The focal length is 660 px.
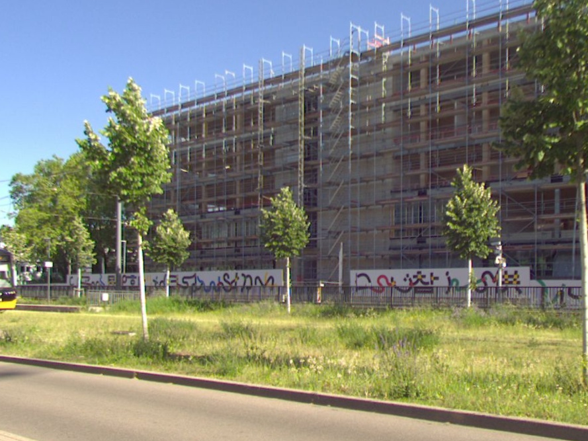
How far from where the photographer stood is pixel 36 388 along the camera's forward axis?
10.3m

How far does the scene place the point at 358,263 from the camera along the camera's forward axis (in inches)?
2187

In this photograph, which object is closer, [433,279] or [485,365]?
[485,365]

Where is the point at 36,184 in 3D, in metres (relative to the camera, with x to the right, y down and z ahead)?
(-30.30, -4.03, 80.42)

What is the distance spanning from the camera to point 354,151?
5677 cm

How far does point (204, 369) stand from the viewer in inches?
432

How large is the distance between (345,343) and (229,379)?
254 inches

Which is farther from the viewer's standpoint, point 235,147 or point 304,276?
point 235,147

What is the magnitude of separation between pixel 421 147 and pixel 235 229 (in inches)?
912

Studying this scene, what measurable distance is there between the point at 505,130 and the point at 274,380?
4.86 metres

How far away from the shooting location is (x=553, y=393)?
8.02 meters

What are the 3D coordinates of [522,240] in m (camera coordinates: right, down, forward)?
(16.15, 1.38, 45.72)

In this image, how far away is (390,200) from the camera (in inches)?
2119

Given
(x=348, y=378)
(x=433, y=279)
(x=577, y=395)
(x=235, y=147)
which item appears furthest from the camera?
(x=235, y=147)

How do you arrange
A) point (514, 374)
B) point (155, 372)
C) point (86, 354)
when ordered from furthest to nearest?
point (86, 354)
point (155, 372)
point (514, 374)

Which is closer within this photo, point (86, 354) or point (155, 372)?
point (155, 372)

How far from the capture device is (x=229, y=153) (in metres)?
71.2

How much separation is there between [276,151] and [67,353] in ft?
160

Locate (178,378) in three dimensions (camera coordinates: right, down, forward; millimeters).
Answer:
(-1765, 2353, 10065)

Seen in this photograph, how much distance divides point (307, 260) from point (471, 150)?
16832 mm

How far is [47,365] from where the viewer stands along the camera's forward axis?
506 inches

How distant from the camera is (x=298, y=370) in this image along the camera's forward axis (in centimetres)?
1084

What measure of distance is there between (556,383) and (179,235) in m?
32.8
